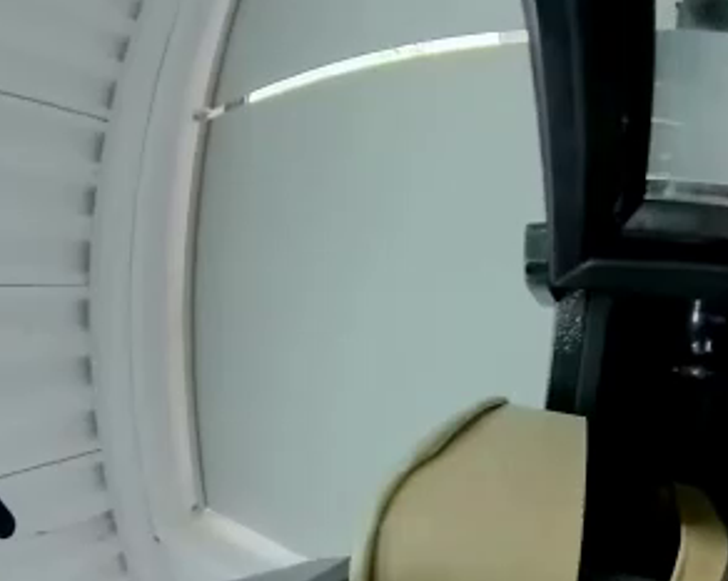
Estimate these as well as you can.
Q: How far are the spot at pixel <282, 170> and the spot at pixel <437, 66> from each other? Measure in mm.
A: About 592 millimeters.
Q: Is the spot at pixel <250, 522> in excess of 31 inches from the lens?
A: yes
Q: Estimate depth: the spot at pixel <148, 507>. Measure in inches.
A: It's roughly 57.9 inches from the lens.
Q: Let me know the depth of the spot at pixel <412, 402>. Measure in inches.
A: Close to 38.8 inches.
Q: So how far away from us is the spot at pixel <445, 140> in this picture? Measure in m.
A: Roughly 0.997 meters.
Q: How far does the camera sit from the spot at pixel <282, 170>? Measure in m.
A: It's about 1.324 meters away.
